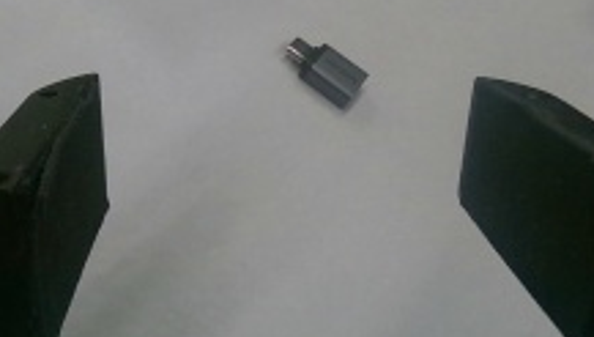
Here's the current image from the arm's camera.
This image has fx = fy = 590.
Comparing how far the point at (110, 15) and the point at (78, 302) are from the camera, the farther is the point at (110, 15).
From the viewpoint of this photo, the point at (56, 187) is 7.3cm away.
Of the point at (321, 327) and the point at (513, 286), the one in front from the camera's view is the point at (321, 327).
